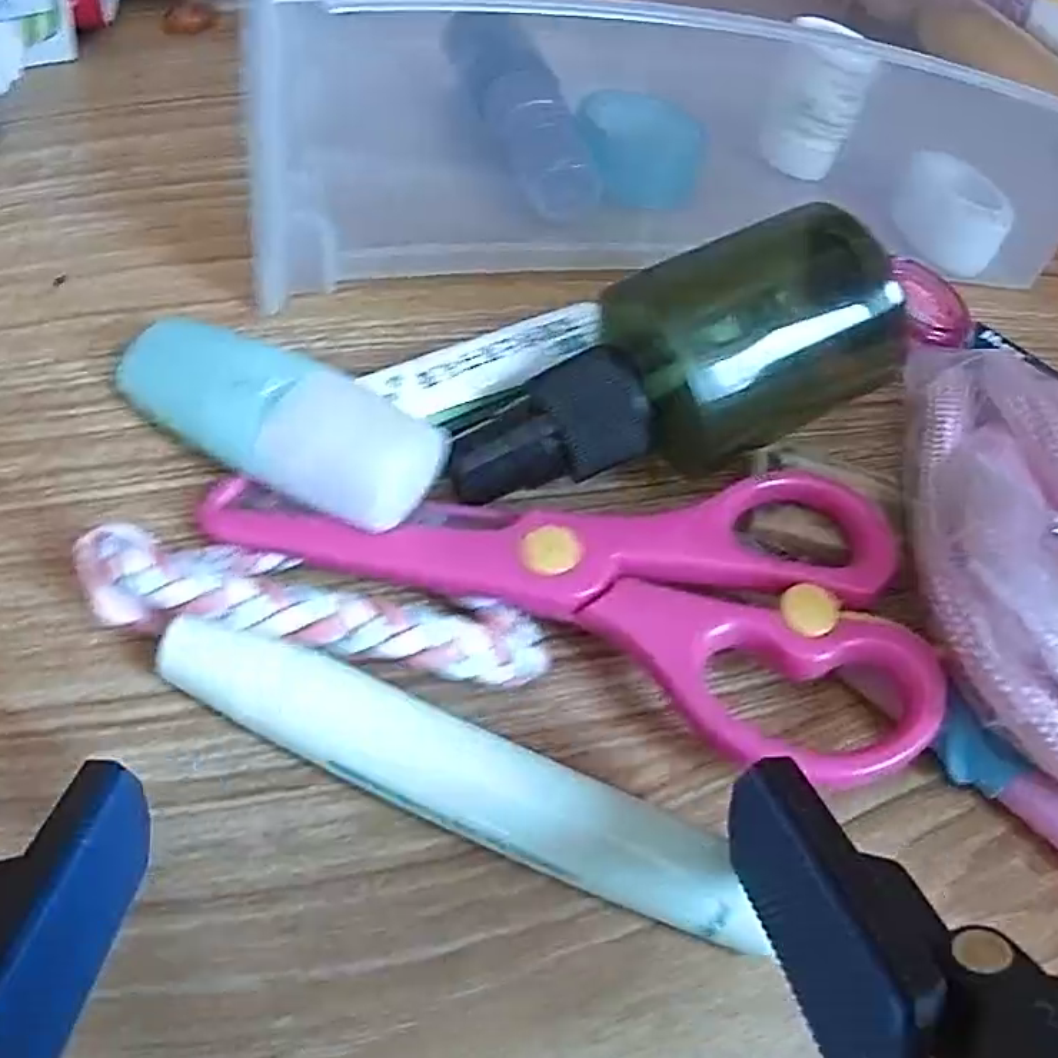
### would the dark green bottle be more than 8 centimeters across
No

